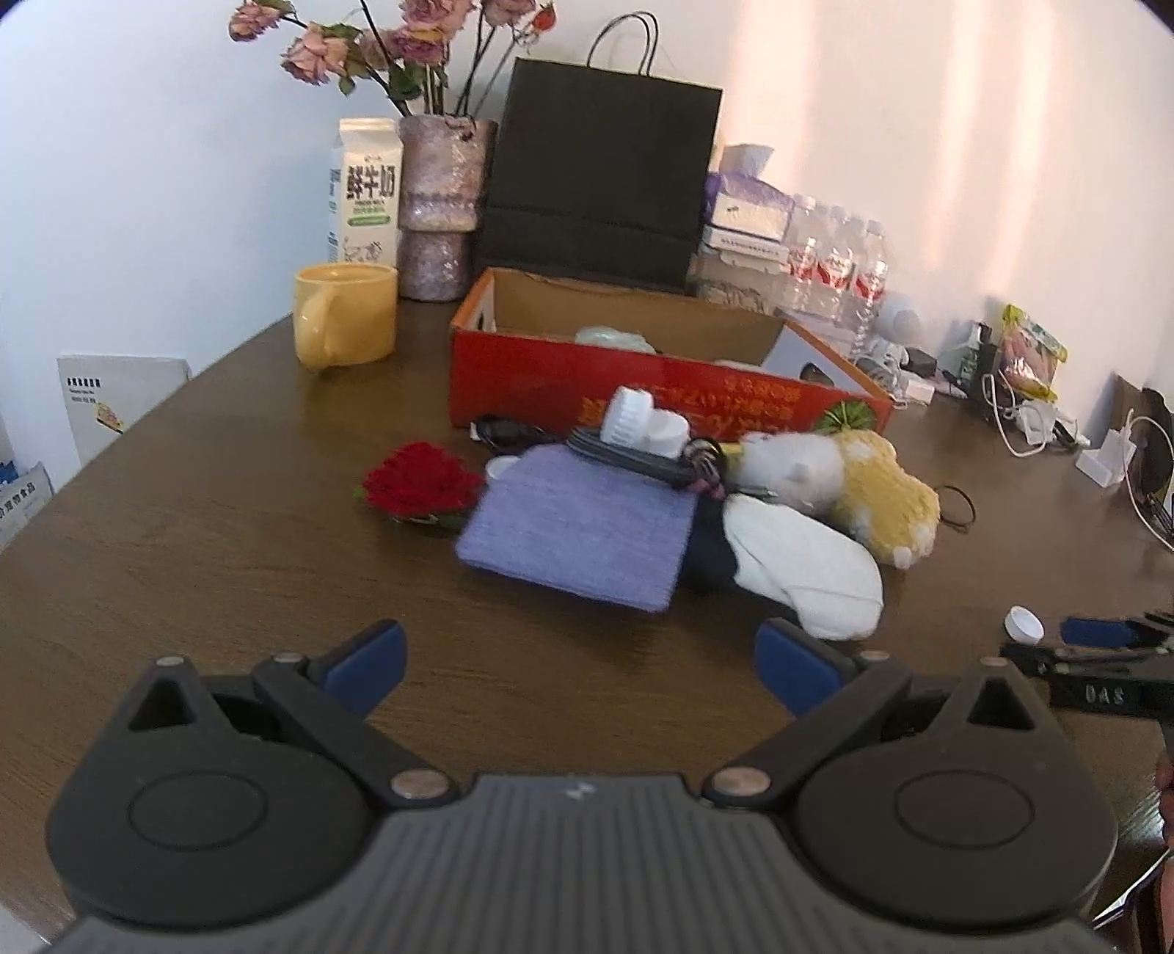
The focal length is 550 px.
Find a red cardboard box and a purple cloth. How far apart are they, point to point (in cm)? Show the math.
Red cardboard box: at (519, 365), depth ≈ 34.5 cm
Purple cloth: at (569, 521), depth ≈ 25.3 cm
Difference across the image ≈ 10.0 cm
Depth difference = 34.5 − 25.3 = 9.2 cm
Straight-line distance = √(difference across the image² + depth difference²) = √(10.0² + 9.2²) = 13.6 cm
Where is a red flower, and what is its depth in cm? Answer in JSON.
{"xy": [422, 478], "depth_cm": 26.1}
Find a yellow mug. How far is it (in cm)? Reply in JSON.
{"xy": [344, 306], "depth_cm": 40.7}
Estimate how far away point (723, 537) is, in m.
0.251
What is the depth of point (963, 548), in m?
0.348
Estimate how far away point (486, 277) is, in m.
0.483
